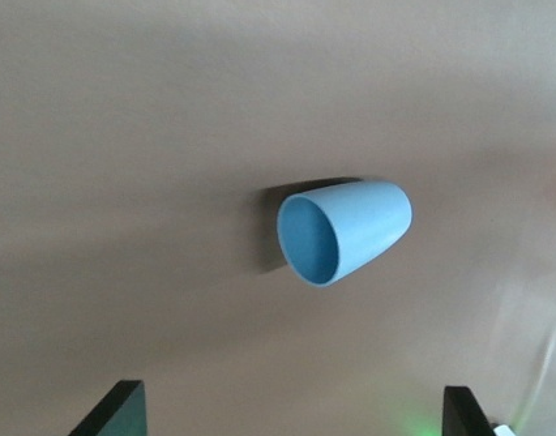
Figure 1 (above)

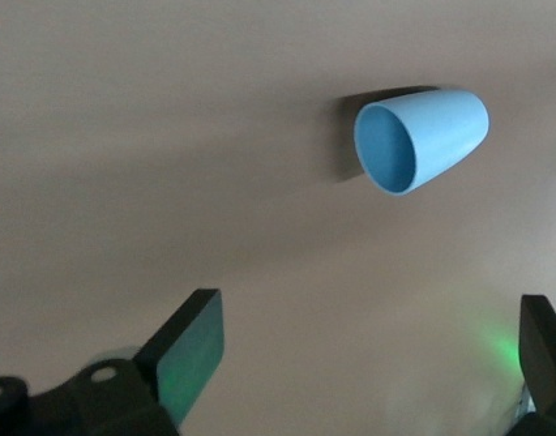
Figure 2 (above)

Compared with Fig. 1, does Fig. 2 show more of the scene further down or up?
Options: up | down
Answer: down
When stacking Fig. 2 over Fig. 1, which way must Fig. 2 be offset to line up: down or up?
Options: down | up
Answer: down
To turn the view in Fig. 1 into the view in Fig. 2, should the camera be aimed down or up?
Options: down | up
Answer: down
